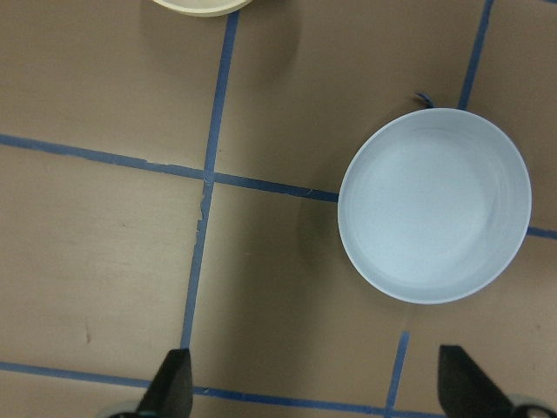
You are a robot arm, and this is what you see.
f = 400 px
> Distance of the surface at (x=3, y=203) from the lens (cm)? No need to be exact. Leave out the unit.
41
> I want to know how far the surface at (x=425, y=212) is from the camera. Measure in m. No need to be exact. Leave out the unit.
0.43
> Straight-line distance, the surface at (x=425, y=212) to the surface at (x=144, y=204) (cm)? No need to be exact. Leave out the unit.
30
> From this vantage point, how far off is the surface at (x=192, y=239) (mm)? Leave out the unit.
425
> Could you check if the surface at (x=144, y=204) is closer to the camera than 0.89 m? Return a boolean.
True
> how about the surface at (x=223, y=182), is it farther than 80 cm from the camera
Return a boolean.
False
